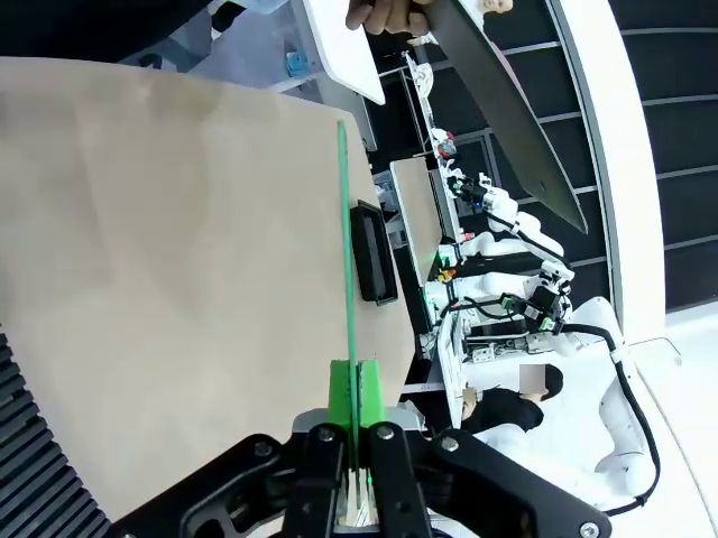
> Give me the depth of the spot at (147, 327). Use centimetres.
26.7 centimetres
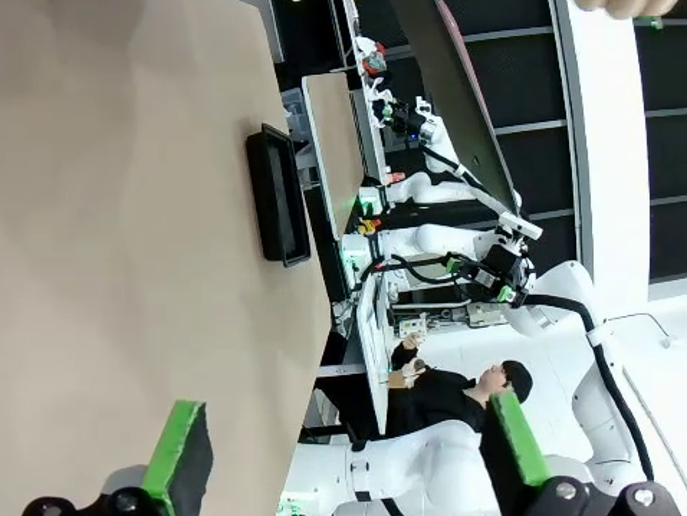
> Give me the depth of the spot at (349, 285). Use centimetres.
202.9 centimetres
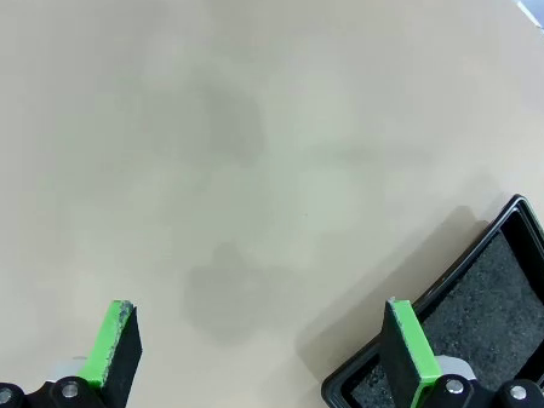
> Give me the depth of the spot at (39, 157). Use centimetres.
23.3 centimetres
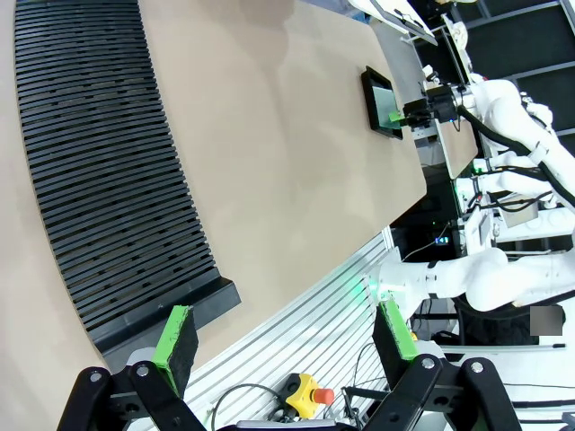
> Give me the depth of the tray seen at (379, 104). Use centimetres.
83.0 centimetres
